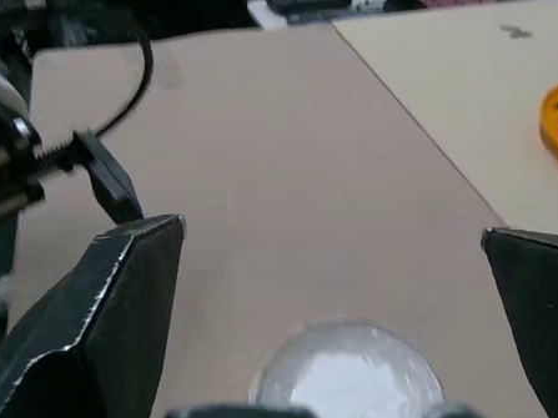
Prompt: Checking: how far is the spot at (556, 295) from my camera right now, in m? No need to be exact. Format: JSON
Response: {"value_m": 0.08}

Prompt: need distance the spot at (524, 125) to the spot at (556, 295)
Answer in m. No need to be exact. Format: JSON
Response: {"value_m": 0.51}

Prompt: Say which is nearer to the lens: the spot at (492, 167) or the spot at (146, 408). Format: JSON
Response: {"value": "spot at (146, 408)"}

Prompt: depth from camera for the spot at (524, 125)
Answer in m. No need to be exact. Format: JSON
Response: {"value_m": 0.52}

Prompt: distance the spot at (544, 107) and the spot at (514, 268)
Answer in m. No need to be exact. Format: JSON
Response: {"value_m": 0.50}

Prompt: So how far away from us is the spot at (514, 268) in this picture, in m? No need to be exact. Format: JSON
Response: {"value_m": 0.09}

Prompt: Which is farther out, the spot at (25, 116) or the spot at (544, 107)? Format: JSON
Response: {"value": "spot at (544, 107)"}

